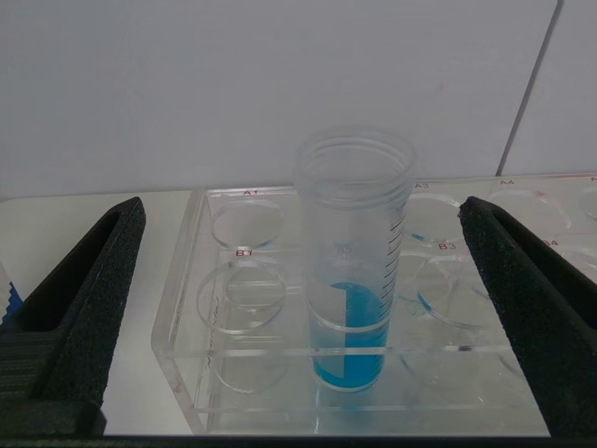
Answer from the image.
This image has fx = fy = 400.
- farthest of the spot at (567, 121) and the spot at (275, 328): the spot at (567, 121)
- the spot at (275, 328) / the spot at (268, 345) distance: 0.9 centimeters
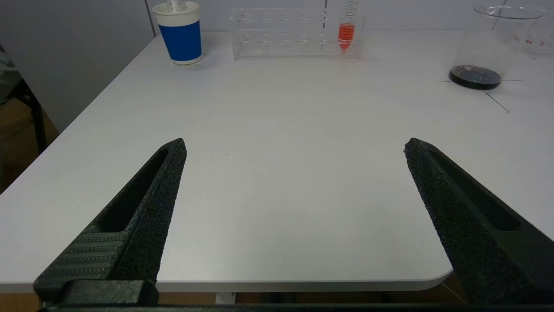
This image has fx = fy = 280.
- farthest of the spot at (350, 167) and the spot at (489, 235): the spot at (350, 167)
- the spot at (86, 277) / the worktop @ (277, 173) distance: 24.1 centimeters
